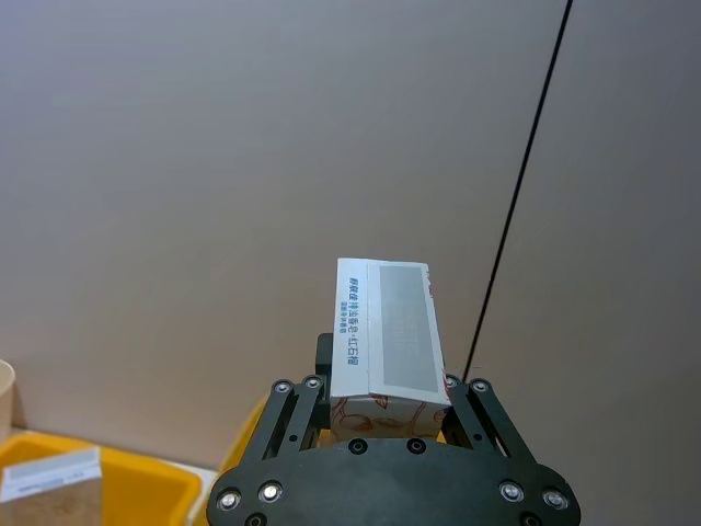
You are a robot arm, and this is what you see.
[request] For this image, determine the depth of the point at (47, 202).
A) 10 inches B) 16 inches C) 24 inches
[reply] B)
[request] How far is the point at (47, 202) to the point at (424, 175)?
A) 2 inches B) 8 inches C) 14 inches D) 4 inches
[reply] C)
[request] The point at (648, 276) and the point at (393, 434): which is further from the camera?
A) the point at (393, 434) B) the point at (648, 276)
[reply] B)
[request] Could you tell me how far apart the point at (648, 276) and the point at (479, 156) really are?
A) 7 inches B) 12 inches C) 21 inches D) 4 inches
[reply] A)
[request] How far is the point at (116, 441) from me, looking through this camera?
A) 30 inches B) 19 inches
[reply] B)
